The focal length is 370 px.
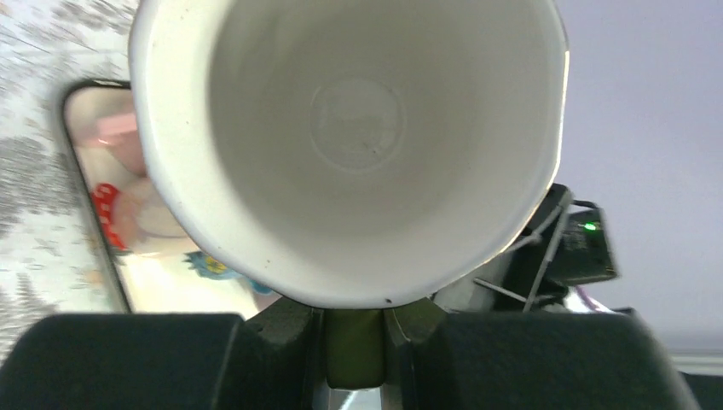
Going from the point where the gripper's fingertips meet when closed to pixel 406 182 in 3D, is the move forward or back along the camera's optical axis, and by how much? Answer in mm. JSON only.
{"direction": "back", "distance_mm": 49}

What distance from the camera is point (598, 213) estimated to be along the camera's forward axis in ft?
0.961

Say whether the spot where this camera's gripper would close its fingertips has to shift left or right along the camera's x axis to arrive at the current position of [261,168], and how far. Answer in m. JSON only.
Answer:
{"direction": "left", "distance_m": 0.024}

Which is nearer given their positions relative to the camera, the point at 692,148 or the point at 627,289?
the point at 692,148

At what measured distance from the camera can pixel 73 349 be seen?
0.032m

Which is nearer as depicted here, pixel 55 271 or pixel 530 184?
pixel 530 184

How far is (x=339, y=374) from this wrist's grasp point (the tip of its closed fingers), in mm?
61

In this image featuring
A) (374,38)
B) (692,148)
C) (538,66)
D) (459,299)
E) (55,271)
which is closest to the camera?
(538,66)

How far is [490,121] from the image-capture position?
0.283 ft

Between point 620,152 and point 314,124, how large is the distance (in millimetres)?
751

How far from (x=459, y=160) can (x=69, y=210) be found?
37.5cm

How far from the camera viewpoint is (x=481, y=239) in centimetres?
7.8

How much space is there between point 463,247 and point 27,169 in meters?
0.385

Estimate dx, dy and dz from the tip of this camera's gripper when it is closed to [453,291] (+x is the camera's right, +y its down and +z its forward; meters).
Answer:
(0.053, 0.028, 0.057)

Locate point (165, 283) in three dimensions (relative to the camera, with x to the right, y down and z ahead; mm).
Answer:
(-211, 79, 388)

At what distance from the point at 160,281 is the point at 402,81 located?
37.8 centimetres

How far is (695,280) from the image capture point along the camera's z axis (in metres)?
0.681

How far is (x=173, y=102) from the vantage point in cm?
7.6

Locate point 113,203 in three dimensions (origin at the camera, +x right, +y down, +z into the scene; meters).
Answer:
(-0.245, -0.005, 0.356)

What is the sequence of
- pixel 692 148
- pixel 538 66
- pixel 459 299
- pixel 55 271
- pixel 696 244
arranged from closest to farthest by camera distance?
pixel 538 66 < pixel 459 299 < pixel 55 271 < pixel 692 148 < pixel 696 244

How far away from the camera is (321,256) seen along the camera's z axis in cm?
8.7

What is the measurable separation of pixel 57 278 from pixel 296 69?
33.9cm

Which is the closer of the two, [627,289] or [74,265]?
[74,265]

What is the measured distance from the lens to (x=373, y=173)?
0.346ft

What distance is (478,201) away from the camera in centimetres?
8.4

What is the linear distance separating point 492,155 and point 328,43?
52mm

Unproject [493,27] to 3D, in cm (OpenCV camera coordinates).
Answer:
(2.8, -3.9, 7.9)
